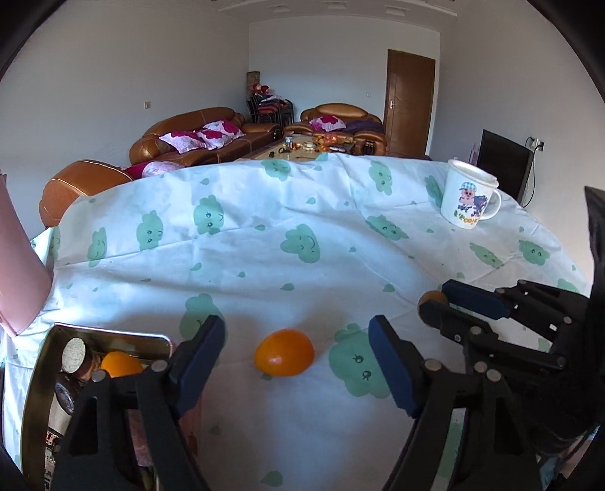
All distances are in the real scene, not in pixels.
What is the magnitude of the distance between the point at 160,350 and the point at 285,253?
16.6cm

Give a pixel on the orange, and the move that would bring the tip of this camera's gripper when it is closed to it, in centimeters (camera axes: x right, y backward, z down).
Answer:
(284, 357), offset (-0.7, -0.9, 2.9)

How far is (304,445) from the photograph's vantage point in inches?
4.37

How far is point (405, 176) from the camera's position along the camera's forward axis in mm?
362

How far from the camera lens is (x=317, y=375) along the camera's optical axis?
0.151m

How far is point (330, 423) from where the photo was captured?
123mm

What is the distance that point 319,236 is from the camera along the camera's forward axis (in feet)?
0.916

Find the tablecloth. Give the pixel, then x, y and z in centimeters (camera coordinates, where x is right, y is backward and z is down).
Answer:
(303,246), at (0.8, -27.0, -1.4)

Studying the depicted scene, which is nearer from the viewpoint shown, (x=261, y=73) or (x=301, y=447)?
(x=301, y=447)

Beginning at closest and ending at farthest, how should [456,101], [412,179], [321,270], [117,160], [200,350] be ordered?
[200,350] < [321,270] < [412,179] < [117,160] < [456,101]

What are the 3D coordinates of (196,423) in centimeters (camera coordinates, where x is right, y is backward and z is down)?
(-6.4, -11.1, 10.7)

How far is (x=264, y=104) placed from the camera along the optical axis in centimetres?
329.4

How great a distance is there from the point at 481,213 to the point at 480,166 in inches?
73.41

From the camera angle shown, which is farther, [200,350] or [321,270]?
[321,270]

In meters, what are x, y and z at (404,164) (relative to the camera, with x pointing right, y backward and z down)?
(0.203, -0.375, -0.176)

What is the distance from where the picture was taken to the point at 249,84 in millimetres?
3448

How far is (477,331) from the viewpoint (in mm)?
93

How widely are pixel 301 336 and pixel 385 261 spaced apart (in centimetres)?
13.9

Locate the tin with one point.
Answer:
[49, 363]

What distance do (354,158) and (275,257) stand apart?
0.763 ft
